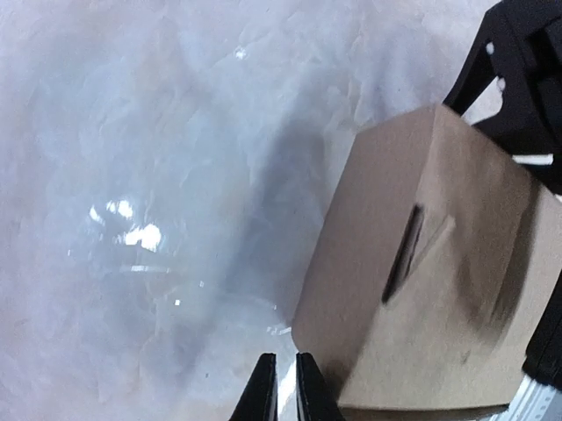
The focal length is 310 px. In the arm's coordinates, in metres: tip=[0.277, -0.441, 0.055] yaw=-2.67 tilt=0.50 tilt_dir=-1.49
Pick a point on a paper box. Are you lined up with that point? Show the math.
Paper box: at (439, 289)
Spot straight below the gripper: (264, 320)
Gap right in the image ≈ 0.044 m
Gap up in the image ≈ 0.026 m
Image right, in the arm's axes = (cos(yaw), sin(yaw)) = (cos(-2.67), sin(-2.67)) = (-0.891, -0.454)
Image up, in the arm's axes = (-sin(yaw), cos(yaw)) = (0.454, -0.891)
Move = gap right · image right + gap up · image up = 0.044 · (-0.891, -0.454) + 0.026 · (0.454, -0.891) = (-0.027, -0.043) m
Goal = tip + move = (0.277, -0.441) + (-0.027, -0.043) = (0.250, -0.484) m
Length of the move = √((-0.027)² + (-0.043)²) = 0.051 m
Lined up (within 0.02 m)? 0.051 ≥ 0.02, so no
